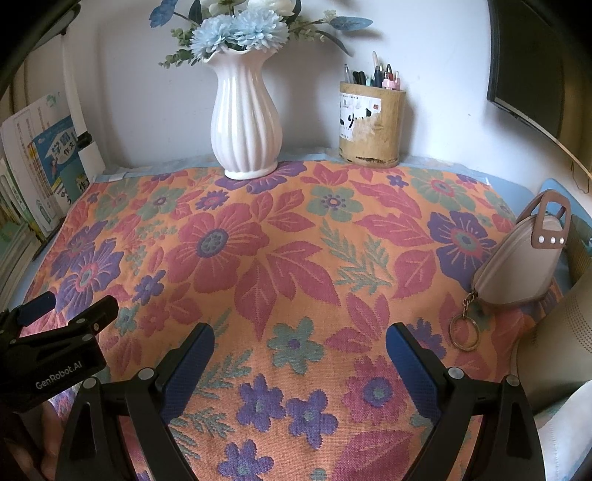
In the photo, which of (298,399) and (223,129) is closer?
(298,399)

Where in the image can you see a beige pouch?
[518, 259]

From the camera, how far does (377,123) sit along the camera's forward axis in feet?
0.793

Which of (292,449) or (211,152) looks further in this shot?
(211,152)

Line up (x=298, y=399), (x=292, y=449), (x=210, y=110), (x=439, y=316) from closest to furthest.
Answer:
1. (x=292, y=449)
2. (x=298, y=399)
3. (x=439, y=316)
4. (x=210, y=110)

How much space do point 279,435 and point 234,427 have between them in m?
0.025

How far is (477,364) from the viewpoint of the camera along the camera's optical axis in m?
0.107

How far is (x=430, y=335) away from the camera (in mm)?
128

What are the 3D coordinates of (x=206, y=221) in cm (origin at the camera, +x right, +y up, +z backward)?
(-9.5, 4.0, -21.9)

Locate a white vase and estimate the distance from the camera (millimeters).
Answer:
(244, 122), 216 millimeters

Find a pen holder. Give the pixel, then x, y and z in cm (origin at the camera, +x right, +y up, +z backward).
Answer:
[372,126], at (9.5, 17.3, -24.6)

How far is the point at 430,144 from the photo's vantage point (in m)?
0.326

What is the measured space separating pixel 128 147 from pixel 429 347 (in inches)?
21.04

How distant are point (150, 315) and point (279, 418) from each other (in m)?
0.120

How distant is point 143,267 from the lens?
0.181 meters

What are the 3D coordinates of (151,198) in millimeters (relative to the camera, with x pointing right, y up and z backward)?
(-203, 86, -259)

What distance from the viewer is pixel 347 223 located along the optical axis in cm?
20.8

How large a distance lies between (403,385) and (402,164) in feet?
0.998

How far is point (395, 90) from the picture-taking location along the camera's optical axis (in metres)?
0.220

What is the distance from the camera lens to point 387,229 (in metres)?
0.200
